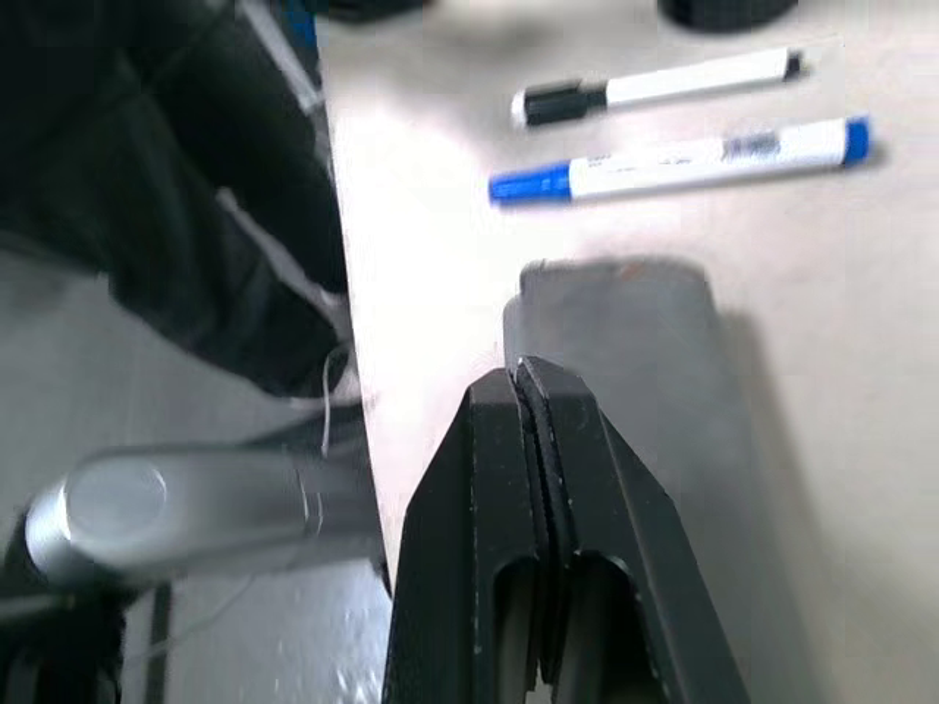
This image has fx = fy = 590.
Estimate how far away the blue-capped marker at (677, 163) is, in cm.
19.0
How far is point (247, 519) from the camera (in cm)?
43.6
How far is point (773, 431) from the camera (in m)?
0.160
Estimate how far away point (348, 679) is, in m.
0.859
